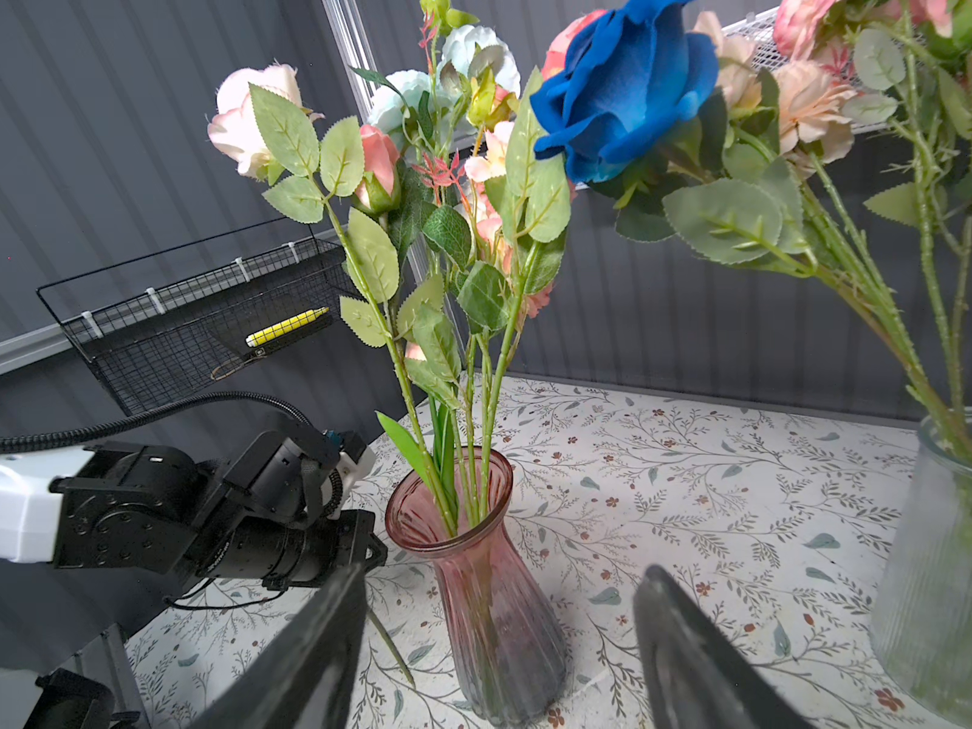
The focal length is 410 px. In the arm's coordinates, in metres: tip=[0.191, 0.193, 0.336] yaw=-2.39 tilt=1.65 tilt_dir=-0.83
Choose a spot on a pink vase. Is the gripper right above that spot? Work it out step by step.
Pink vase: pixel (488, 606)
Where the gripper would land: below the picture
Gap right in the picture ≈ -0.057 m
Gap up in the picture ≈ 0.147 m
Picture right, in the arm's axes = (cos(yaw), sin(yaw)) = (cos(-2.39), sin(-2.39)) = (-0.731, -0.683)
Picture up, in the arm's axes = (-sin(yaw), cos(yaw)) = (0.683, -0.731)
Move = gap right · picture right + gap up · picture up = -0.057 · (-0.731, -0.683) + 0.147 · (0.683, -0.731) = (0.142, -0.069) m
Goal = tip + move = (0.191, 0.193) + (0.142, -0.069) = (0.333, 0.124) m
Distance to move = √(0.142² + (-0.069)²) = 0.158 m
Lined up (within 0.02 m)? 0.158 ≥ 0.02, so no
